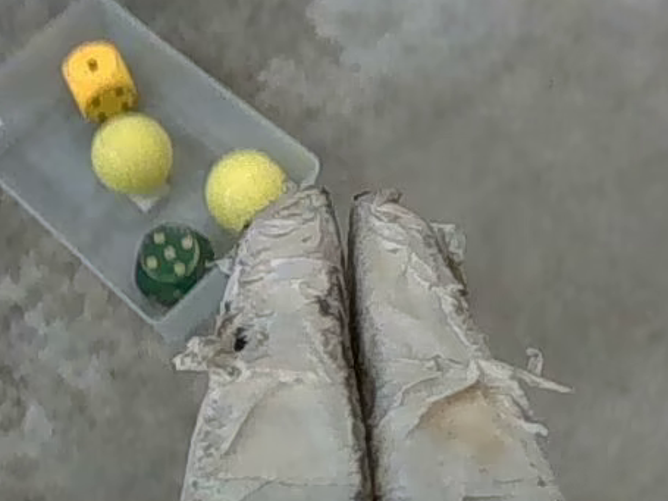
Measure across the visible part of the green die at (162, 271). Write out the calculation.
Actual size ~ 6.1 cm
Edges: (147, 295), (191, 229)
Size in pixels = sqrt((191 - 147)**2 + (295 - 229)**2) = 79 px
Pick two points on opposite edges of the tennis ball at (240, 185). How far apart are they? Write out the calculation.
Actual size ~ 6.2 cm
Edges: (211, 212), (269, 159)
Size in pixels = sqrt((269 - 211)**2 + (212 - 159)**2) = 79 px
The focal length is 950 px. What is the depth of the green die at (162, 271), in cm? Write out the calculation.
Distance = focal length * actual size / size in pixels = 950 * 6.1 / 79 = 73.4 cm
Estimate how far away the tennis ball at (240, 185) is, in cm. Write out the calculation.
Distance = focal length * actual size / size in pixels = 950 * 6.2 / 79 = 74.6 cm
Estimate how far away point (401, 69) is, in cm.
83.8
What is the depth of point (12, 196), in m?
0.822
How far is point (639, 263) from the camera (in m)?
0.746
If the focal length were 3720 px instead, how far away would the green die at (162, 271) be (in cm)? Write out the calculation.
Distance = focal length * actual size / size in pixels = 3720 * 6.1 / 79 = 287.2 cm
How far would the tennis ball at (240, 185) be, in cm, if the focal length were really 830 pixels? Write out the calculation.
Distance = focal length * actual size / size in pixels = 830 * 6.2 / 79 = 65.1 cm
